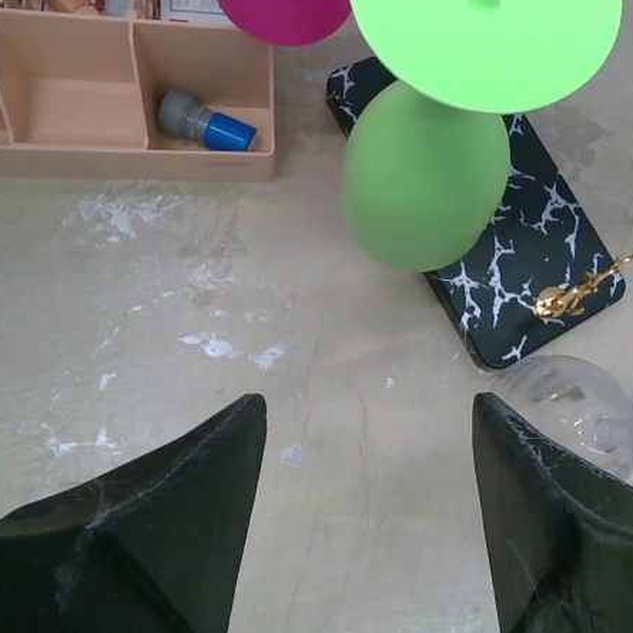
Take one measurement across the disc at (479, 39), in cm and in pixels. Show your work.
True size ≈ 6.7 cm
Edge pixels: (367, 39), (613, 39)
Size in pixels = 613 - 367 = 246 px
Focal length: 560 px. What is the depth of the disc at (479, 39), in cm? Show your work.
Distance from the camera = focal length · true size / size in pixels = 560 · 6.7 / 246 = 15.3 cm
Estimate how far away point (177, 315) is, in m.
0.384
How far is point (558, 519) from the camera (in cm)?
7.3
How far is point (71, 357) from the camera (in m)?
0.365
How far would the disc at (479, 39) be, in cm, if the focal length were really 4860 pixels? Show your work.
Distance from the camera = focal length · true size / size in pixels = 4860 · 6.7 / 246 = 132.4 cm
